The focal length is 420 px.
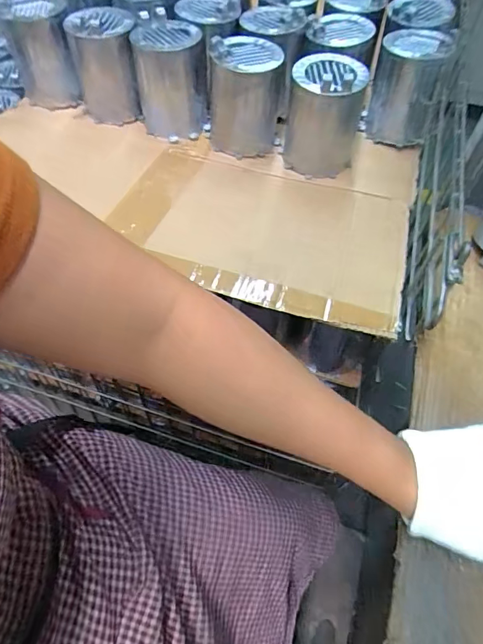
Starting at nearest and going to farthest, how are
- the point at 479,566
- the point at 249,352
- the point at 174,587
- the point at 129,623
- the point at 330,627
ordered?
the point at 249,352 < the point at 479,566 < the point at 129,623 < the point at 174,587 < the point at 330,627

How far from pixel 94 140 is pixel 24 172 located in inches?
17.01

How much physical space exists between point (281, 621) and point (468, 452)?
377 mm

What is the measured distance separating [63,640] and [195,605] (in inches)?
5.03

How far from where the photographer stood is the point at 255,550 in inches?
19.67

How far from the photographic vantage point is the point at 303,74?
0.49 metres

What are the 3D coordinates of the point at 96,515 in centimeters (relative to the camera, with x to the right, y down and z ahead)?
(-13.9, 18.5, 40.6)

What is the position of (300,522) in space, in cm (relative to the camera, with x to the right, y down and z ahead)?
(7.6, 26.1, 55.1)

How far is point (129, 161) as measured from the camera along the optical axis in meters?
0.57

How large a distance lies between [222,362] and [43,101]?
56.9cm

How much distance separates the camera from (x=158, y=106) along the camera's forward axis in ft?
1.99

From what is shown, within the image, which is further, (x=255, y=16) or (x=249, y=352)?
(x=255, y=16)

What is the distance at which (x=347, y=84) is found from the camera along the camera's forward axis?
1.552ft

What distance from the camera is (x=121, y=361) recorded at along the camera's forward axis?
0.867 ft

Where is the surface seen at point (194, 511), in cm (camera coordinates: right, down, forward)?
(-5.2, 21.0, 47.1)

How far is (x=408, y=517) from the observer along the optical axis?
12.04 inches

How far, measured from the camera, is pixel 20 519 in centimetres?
33.8

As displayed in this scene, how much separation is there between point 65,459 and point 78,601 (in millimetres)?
124

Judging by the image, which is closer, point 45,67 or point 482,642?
point 482,642

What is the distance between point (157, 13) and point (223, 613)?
707mm

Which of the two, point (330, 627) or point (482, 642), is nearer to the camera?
point (482, 642)

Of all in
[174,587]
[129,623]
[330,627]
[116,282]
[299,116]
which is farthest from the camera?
[330,627]

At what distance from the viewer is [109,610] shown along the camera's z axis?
0.37m
